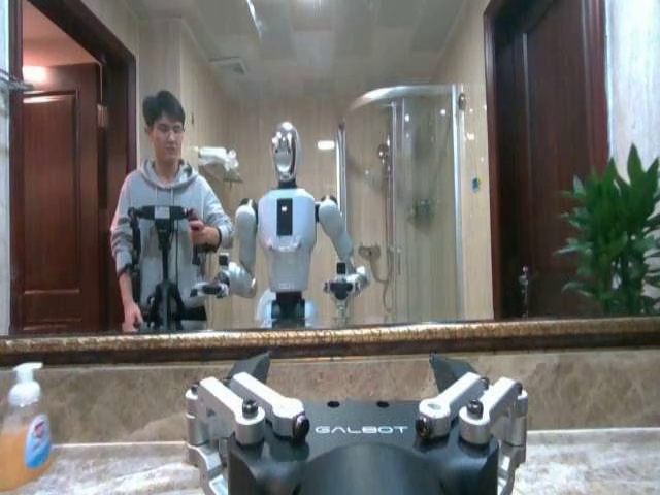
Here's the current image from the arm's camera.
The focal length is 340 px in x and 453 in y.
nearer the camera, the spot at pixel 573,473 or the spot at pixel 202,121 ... The spot at pixel 573,473.
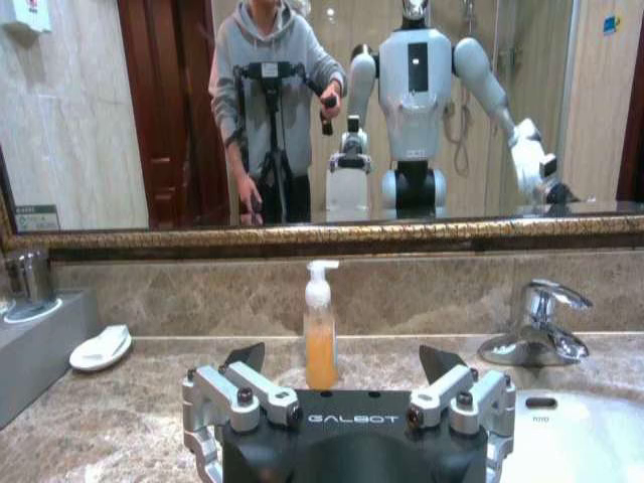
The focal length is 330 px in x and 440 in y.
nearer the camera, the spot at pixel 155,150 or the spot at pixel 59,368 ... The spot at pixel 59,368.
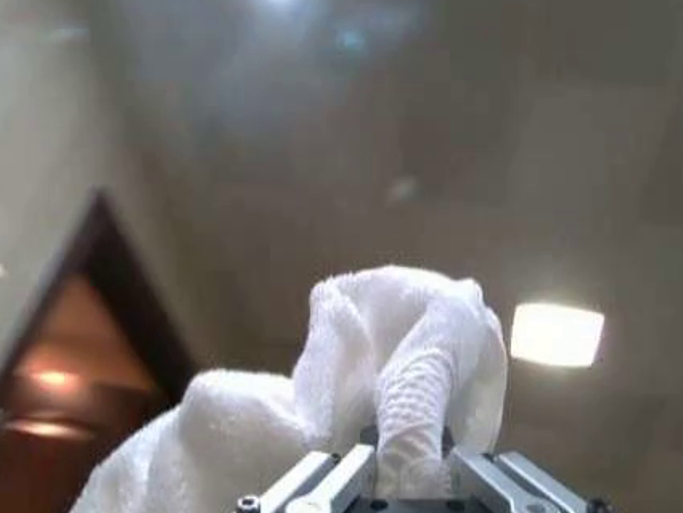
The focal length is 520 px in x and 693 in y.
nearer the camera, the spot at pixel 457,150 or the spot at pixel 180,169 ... The spot at pixel 457,150.
